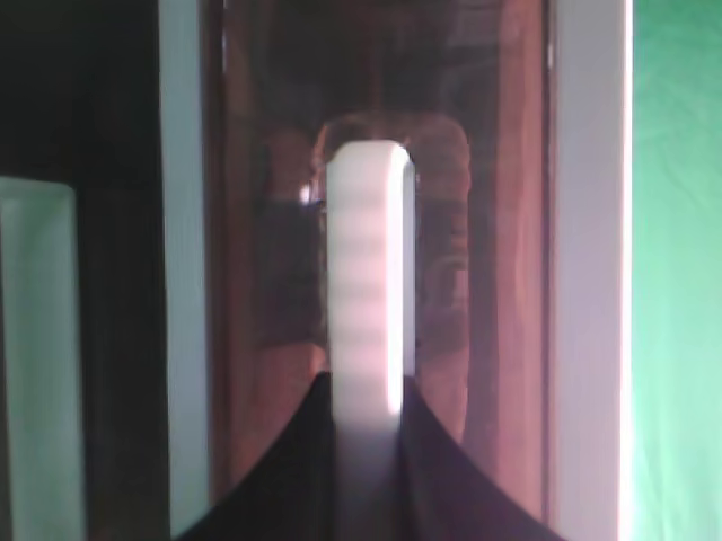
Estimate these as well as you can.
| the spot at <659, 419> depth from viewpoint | 32.2 cm |
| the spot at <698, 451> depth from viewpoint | 32.0 cm |
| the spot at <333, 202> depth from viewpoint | 9.2 cm |
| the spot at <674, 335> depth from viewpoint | 31.9 cm |
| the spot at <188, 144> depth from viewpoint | 13.6 cm |
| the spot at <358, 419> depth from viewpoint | 9.3 cm |
